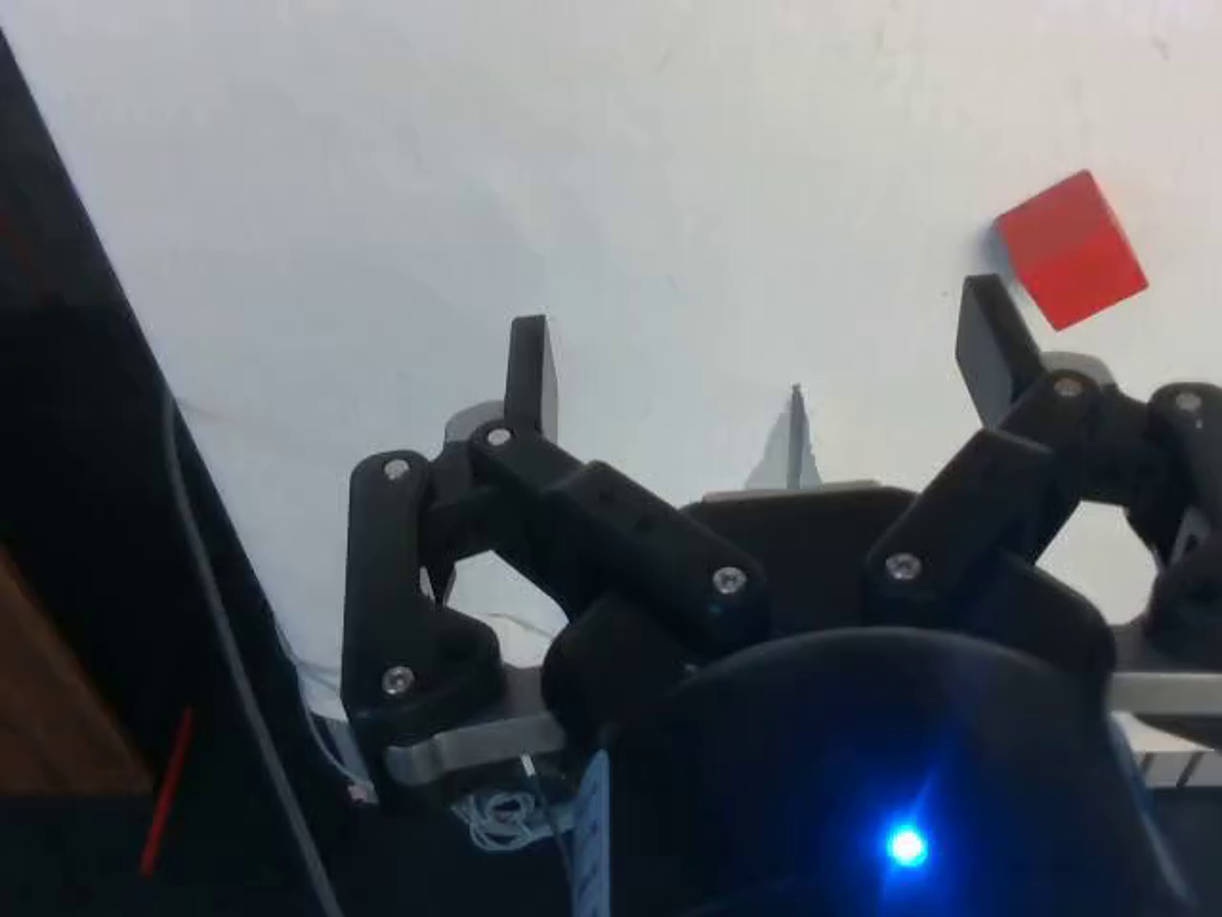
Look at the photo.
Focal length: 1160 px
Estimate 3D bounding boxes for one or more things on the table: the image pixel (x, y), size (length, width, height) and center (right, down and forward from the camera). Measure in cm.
- red cube: [1066, 245], [4.9, 4.8, 5.2], [23.1, -10.7, 59.1] cm

